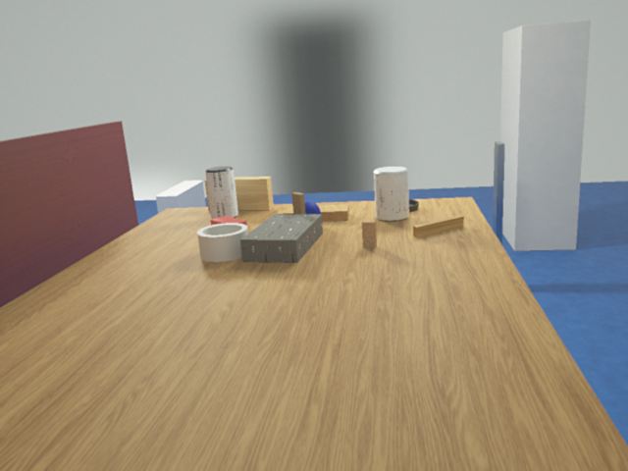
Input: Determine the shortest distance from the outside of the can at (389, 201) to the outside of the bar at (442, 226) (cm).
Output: About 11.0 cm.
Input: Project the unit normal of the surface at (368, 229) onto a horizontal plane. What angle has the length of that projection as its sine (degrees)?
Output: About 90 degrees.
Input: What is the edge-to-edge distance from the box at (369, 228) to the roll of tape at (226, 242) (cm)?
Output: About 21.6 cm.
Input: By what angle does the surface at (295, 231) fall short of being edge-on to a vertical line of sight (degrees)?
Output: About 89 degrees.
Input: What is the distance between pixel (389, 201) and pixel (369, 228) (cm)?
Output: About 18.6 cm.
